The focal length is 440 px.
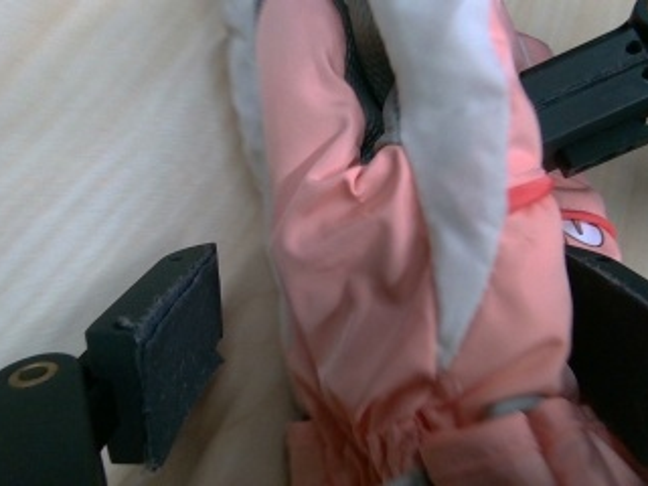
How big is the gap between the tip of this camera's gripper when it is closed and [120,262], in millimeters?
69

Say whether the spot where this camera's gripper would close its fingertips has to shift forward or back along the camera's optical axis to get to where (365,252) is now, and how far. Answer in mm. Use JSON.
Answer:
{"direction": "back", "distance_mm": 38}

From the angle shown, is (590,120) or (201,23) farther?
(201,23)

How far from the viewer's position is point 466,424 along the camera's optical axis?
0.070 meters

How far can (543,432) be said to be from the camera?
0.216 feet

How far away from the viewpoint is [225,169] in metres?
0.137

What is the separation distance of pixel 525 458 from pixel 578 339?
2.8 cm

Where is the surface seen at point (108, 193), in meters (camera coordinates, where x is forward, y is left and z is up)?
(0.124, 0.059, 0.014)

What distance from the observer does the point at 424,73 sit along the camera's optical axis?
7.1 cm

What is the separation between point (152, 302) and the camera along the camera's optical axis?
72 millimetres

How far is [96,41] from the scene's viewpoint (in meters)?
0.137

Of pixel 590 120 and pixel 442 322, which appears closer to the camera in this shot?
pixel 442 322

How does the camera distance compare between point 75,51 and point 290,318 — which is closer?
point 290,318

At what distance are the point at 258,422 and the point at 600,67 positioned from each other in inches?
4.70

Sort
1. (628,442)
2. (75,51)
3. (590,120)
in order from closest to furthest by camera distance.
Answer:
(628,442) → (590,120) → (75,51)

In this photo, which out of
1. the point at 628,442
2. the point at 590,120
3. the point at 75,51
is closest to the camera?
the point at 628,442

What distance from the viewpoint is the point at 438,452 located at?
2.70 inches

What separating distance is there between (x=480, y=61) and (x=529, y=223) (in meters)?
0.027

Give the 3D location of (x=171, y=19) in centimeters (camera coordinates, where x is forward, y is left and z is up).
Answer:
(14.8, 5.1, 7.4)

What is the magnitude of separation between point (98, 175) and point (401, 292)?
0.095m

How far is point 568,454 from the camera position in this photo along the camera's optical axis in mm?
63

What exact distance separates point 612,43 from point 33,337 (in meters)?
0.151

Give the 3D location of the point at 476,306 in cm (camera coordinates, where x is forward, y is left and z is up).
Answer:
(6.9, -2.4, -1.0)

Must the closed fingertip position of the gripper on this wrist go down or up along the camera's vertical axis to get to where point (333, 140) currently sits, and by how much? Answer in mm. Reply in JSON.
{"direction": "up", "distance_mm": 26}

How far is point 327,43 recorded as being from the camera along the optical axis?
3.35 inches

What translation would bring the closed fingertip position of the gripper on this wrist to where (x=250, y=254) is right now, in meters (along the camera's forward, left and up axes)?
(0.018, 0.036, 0.004)
